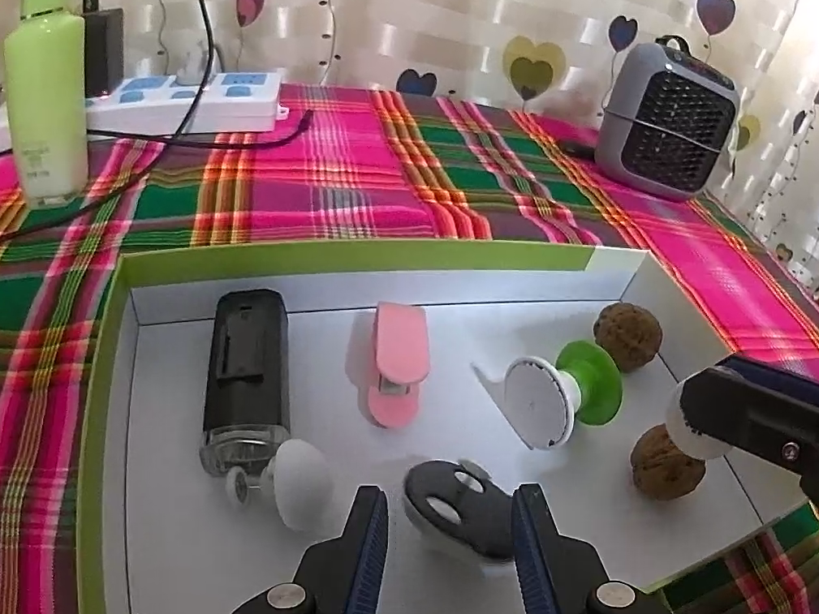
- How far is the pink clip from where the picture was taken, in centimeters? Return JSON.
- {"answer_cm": 16.3}
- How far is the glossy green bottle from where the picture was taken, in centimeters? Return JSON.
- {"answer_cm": 17.0}
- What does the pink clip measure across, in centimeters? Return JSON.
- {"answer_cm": 1.8}
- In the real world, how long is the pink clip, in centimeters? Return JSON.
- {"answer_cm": 4.5}
